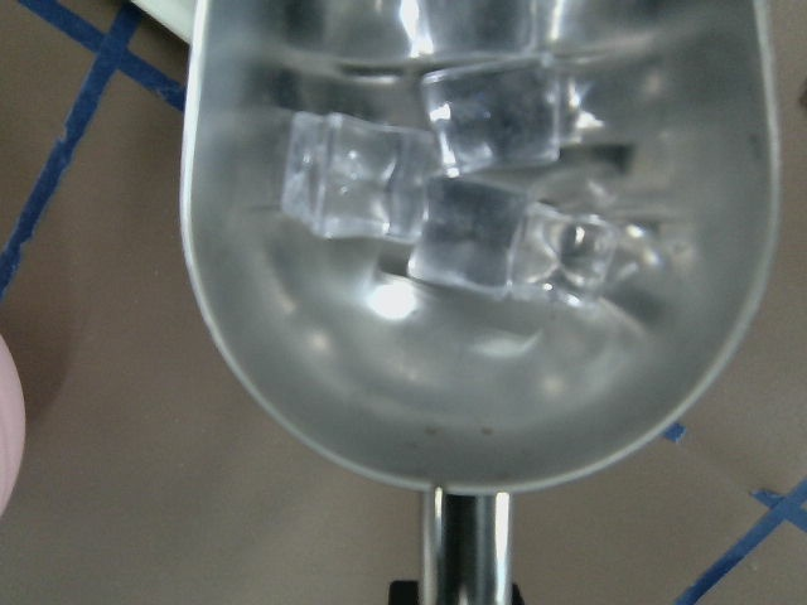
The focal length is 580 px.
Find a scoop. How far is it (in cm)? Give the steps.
Pixel: (469, 397)
Opposite edges: (199, 302), (758, 302)
Size in the image = 758 − 199 = 559 px
True size ≈ 11.8 cm
Depth = focal length × true size ÷ size in the image = 580 × 11.8 ÷ 559 = 12.2 cm
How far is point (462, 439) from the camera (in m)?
0.12
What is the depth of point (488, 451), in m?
0.11
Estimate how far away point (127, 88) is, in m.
0.26
